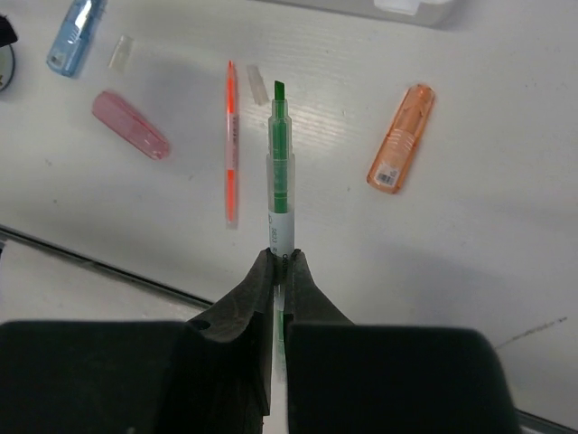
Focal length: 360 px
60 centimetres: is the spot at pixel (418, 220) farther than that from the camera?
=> No.
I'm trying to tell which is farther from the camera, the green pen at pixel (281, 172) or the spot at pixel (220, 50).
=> The spot at pixel (220, 50).
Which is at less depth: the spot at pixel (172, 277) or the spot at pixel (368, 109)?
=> The spot at pixel (368, 109).
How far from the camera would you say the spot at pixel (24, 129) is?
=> Approx. 36.5 centimetres.
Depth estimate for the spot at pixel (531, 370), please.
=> Approx. 27.9 centimetres.
